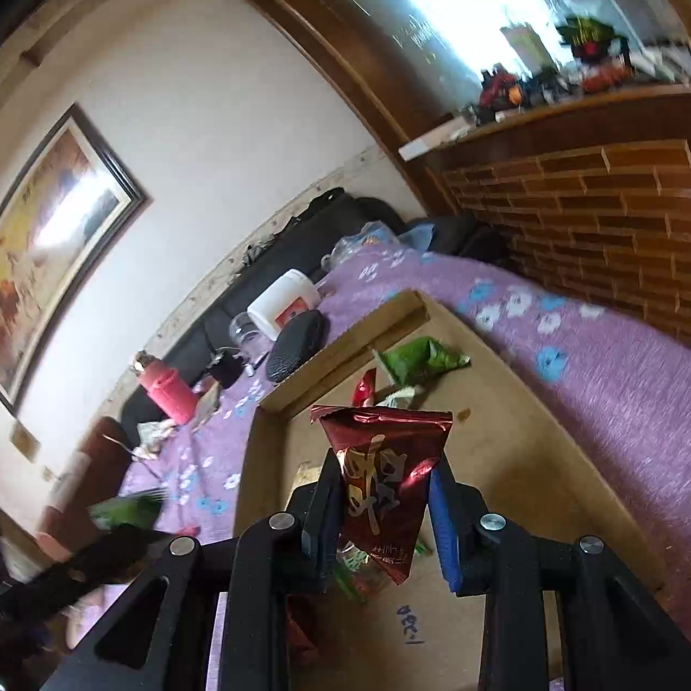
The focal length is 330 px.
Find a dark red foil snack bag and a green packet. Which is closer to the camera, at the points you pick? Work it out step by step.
Dark red foil snack bag: pixel (388, 450), depth ≈ 10.6 cm
Green packet: pixel (419, 359), depth ≈ 24.3 cm
Depths: 10.6 < 24.3
Answer: dark red foil snack bag
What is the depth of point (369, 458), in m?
0.105
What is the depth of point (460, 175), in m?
1.014
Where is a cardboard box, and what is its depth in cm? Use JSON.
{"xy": [512, 450], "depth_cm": 17.2}
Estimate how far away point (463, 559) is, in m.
0.068
